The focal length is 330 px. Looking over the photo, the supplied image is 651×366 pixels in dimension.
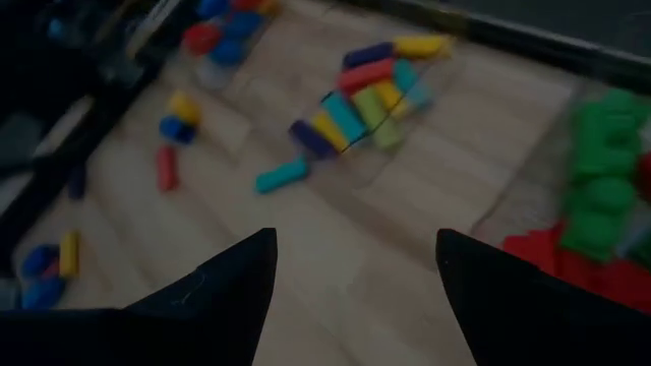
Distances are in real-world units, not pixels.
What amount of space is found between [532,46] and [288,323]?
42.2 cm

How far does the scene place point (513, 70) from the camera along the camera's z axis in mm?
382

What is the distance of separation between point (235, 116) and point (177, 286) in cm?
49.4

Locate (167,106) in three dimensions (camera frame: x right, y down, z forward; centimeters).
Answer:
(-29.7, -14.4, 60.6)

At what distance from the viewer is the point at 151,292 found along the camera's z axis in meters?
0.47

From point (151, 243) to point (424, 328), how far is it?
0.41m

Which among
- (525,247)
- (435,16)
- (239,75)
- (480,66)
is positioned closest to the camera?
(525,247)

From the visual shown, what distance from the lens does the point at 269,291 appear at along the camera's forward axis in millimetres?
97

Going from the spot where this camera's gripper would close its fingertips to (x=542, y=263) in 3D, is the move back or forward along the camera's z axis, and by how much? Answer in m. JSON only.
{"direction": "forward", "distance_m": 0.165}

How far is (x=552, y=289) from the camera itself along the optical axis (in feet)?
0.21

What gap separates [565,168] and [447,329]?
198mm

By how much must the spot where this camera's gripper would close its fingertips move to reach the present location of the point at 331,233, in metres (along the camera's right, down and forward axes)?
(-0.007, 0.040, 0.287)

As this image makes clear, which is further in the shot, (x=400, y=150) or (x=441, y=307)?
(x=400, y=150)

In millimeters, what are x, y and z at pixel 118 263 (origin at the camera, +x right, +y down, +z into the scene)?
(-328, 124, 511)

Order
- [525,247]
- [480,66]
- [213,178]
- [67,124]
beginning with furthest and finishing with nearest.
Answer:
[67,124] > [213,178] > [480,66] > [525,247]

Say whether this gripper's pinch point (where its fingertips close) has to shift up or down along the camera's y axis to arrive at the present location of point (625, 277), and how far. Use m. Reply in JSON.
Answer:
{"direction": "down", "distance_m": 0.051}

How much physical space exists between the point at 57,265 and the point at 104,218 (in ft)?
0.35

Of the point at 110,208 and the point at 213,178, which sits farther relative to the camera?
the point at 110,208

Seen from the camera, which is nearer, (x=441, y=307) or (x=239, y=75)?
(x=441, y=307)

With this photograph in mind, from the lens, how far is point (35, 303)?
514 millimetres

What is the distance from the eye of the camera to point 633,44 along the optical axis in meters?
0.33

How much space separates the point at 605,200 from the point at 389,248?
0.636 ft

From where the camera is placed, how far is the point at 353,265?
372 mm

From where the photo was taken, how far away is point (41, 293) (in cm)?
51.7

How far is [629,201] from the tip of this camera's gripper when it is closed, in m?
0.24

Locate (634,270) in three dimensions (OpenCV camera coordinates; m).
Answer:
(0.229, 0.065, 0.245)

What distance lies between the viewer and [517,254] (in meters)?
0.29
